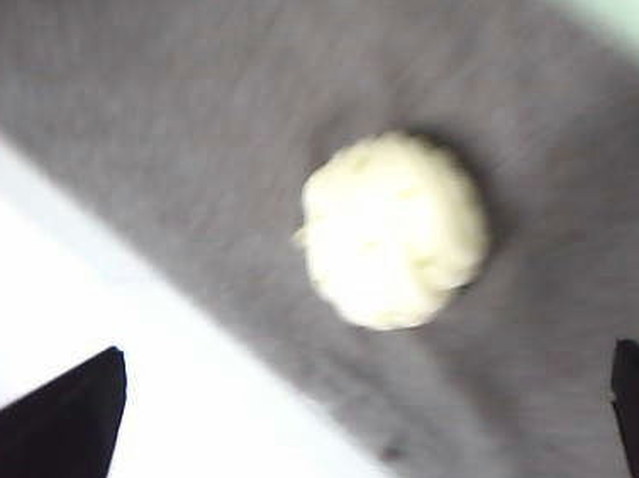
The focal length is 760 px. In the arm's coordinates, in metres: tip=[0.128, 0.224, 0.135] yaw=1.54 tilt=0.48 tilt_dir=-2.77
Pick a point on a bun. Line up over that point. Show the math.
Bun: at (390, 229)
Spot straight below the gripper: (438, 313)
Error right in the image ~ -0.012 m
Error up in the image ~ 0.024 m
Image right, in the arm's axes = (cos(yaw), sin(yaw)) = (cos(1.54), sin(1.54)) = (0.031, 1.000)
Image up, in the arm's axes = (-sin(yaw), cos(yaw)) = (-1.000, 0.031)
Move = error right * image right + error up * image up = -0.012 * (0.031, 1.000) + 0.024 * (-1.000, 0.031) = (-0.024, -0.011) m
New position = tip + move = (0.128, 0.224) + (-0.024, -0.011) = (0.104, 0.213) m
Length of the move = sqrt((-0.024)**2 + (-0.011)**2) = 0.026 m
Lined up before moving (within 0.02 m)? 0.026 >= 0.02, so no
